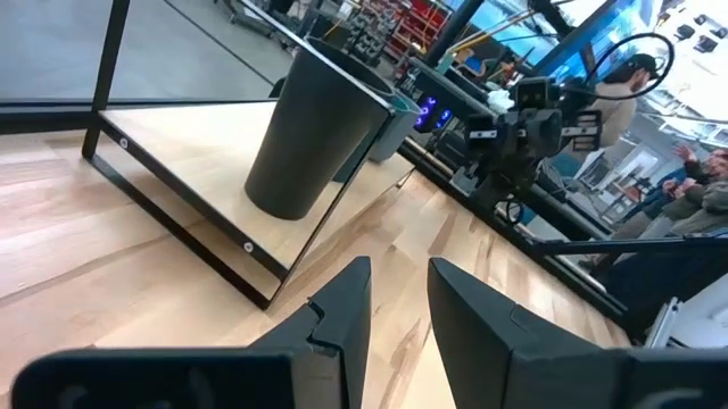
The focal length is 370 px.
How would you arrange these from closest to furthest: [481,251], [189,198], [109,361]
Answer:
[109,361], [189,198], [481,251]

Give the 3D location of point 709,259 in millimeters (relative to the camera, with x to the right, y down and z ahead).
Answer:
(617, 93, 657)

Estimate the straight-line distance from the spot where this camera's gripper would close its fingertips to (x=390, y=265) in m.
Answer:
0.339

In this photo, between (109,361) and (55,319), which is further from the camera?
(55,319)

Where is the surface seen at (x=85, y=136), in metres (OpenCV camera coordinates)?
(-0.242, -0.062, 0.314)

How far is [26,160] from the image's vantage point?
0.284 m

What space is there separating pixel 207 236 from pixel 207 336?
0.305 feet

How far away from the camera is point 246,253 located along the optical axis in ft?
0.994

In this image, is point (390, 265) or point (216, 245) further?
point (390, 265)

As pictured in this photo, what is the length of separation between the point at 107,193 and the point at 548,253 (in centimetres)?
72.9

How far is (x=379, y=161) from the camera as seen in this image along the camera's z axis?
545 millimetres

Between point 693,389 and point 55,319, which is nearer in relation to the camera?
point 693,389

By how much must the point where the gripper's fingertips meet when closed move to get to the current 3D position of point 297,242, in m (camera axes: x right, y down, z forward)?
(-0.069, 0.010, 0.202)

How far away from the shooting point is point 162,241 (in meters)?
0.296

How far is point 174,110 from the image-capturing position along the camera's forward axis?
36.4cm

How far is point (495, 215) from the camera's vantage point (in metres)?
0.755

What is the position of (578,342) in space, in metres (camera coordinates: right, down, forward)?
(0.035, 0.022, 0.060)

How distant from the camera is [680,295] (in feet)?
2.310

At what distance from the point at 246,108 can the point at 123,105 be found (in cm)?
13.6

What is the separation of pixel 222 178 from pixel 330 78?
0.145 meters

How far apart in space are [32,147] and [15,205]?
7.0 centimetres

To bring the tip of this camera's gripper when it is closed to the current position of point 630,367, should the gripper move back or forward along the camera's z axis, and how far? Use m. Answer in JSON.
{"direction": "back", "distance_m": 0.074}

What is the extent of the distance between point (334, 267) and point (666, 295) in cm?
72.1

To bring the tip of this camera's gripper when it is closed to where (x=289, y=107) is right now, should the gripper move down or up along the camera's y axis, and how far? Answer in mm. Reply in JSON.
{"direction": "up", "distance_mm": 94}

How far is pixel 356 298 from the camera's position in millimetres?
77

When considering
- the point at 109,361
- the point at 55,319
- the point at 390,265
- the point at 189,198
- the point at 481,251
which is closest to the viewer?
the point at 109,361

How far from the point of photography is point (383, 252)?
0.460 metres
